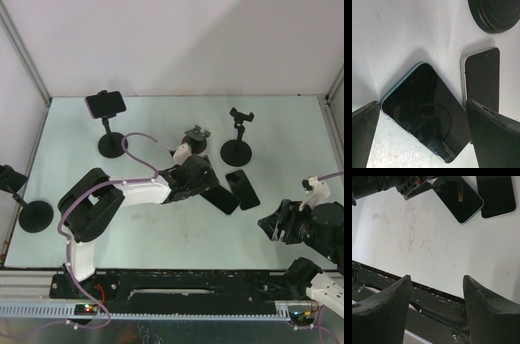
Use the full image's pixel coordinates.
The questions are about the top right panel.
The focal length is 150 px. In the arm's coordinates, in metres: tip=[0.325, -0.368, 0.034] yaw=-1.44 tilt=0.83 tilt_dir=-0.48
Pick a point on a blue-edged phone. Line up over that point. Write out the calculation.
Blue-edged phone: pixel (427, 113)
Going straight down, the gripper lands at: (410, 98)
Error right in the picture ~ 0.022 m
Error up in the picture ~ -0.023 m
Picture right, in the arm's axes = (cos(yaw), sin(yaw)) = (cos(-1.44), sin(-1.44)) = (0.130, -0.991)
Picture up, in the arm's axes = (-sin(yaw), cos(yaw)) = (0.991, 0.130)
Move = error right * picture right + error up * picture up = 0.022 * (0.130, -0.991) + (-0.023) * (0.991, 0.130) = (-0.020, -0.025) m
Target = tip + move = (0.325, -0.368) + (-0.020, -0.025) = (0.305, -0.393) m
Length of the move = sqrt((-0.020)**2 + (-0.025)**2) = 0.032 m
Lined up before the move (within 0.02 m)? 0.032 >= 0.02, so no
